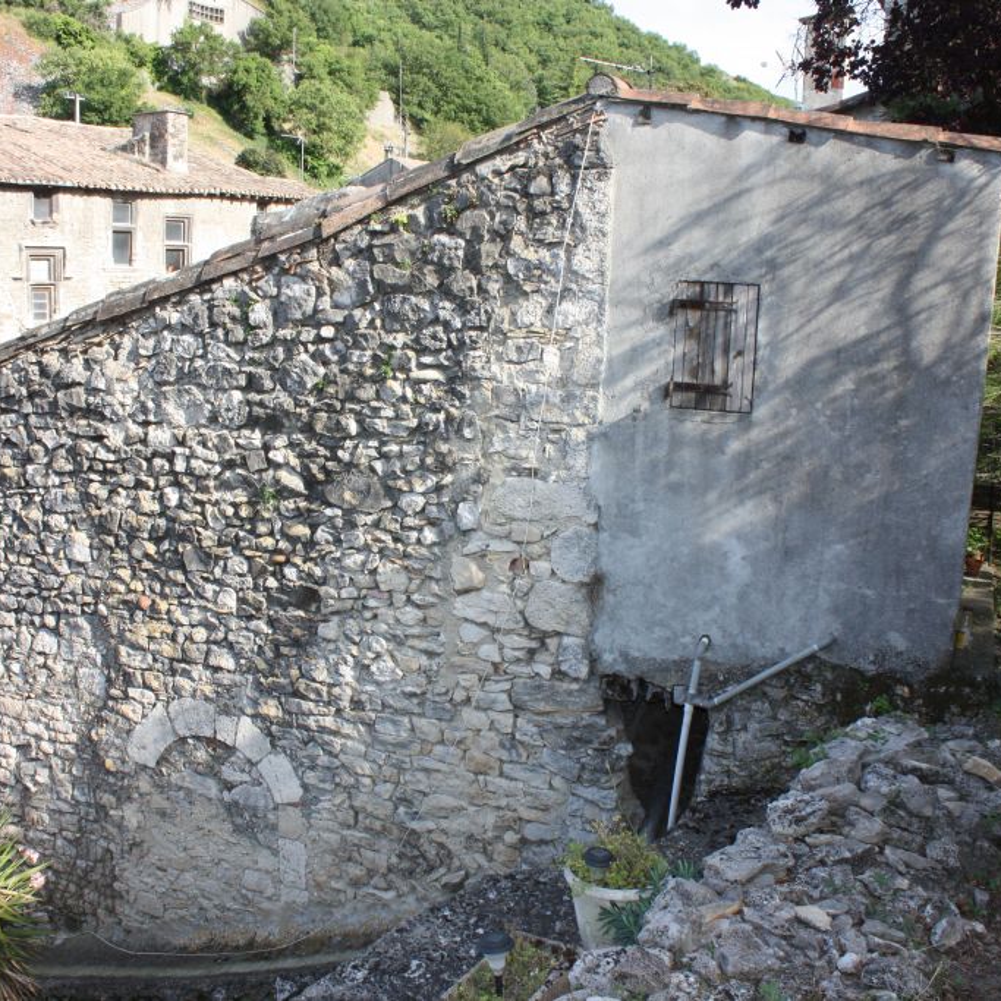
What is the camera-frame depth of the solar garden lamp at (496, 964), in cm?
594.9
